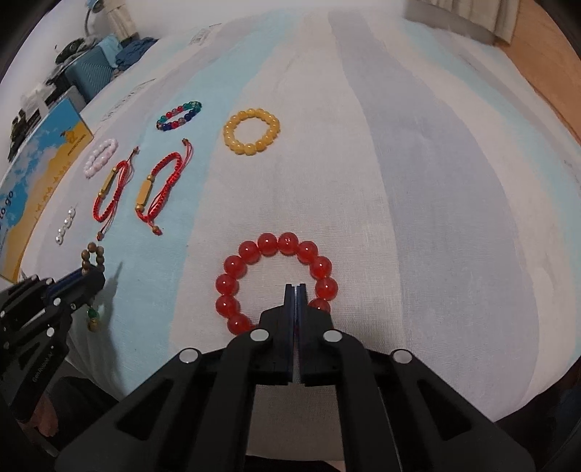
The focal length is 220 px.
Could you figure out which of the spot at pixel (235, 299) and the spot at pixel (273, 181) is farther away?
the spot at pixel (273, 181)
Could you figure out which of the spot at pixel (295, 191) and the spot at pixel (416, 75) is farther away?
the spot at pixel (416, 75)
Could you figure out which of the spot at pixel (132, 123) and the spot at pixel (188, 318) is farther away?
the spot at pixel (132, 123)
